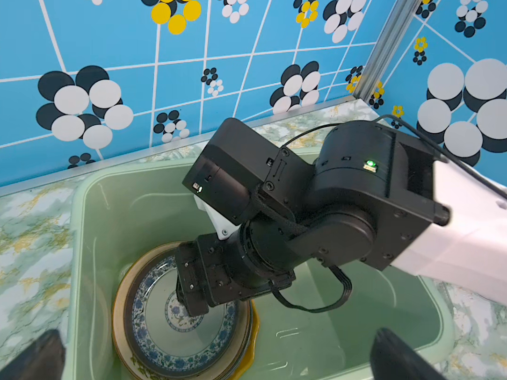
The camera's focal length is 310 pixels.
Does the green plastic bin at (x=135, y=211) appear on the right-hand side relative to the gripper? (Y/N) N
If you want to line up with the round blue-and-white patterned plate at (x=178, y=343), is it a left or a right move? left
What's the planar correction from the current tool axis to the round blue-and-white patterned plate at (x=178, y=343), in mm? 41 mm left, 285 mm down
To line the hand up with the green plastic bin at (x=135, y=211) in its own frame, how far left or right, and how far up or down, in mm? 100 mm left, 147 mm down
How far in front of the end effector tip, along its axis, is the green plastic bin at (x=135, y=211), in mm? 285 mm
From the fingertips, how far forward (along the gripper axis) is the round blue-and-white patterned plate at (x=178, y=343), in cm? 20.4 cm
